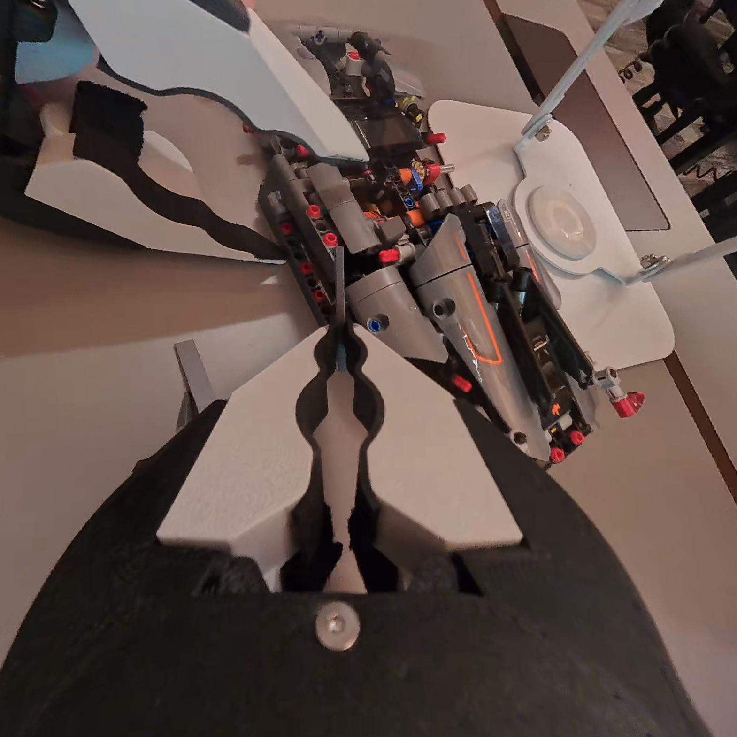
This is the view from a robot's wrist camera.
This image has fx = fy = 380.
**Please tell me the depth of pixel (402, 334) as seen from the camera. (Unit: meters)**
0.155

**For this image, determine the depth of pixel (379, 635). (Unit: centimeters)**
4.9

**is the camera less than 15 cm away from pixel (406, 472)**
Yep.

